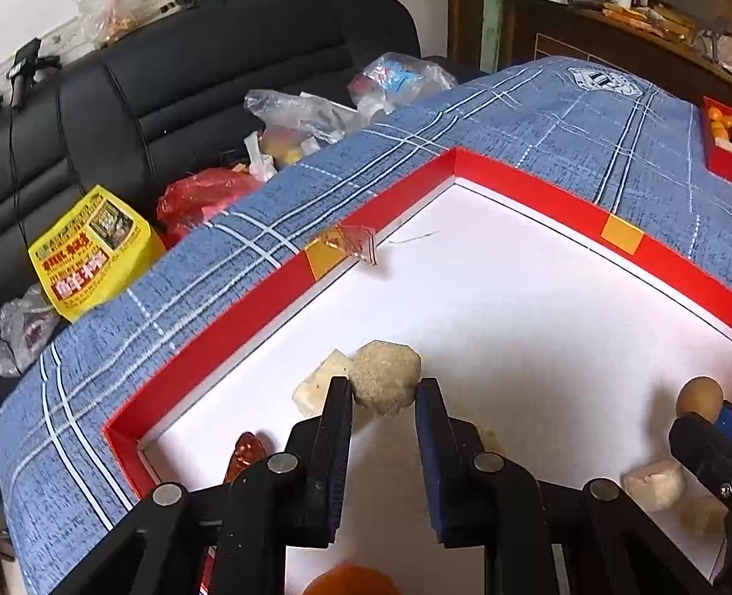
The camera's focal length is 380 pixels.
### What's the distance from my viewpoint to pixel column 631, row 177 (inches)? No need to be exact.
Maybe 10 in.

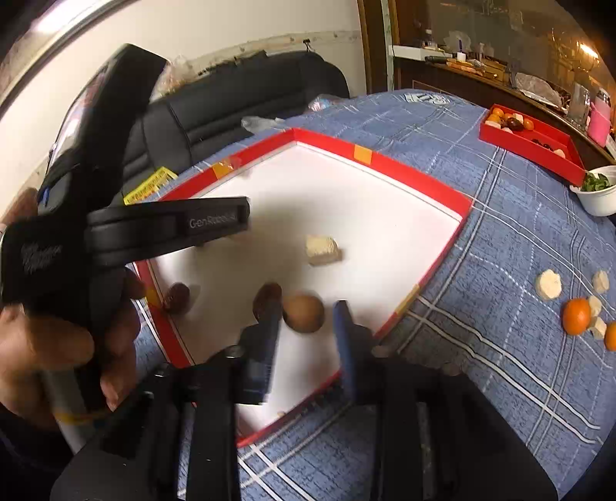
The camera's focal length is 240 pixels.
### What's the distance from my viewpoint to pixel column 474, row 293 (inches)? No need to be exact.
Maybe 6 in.

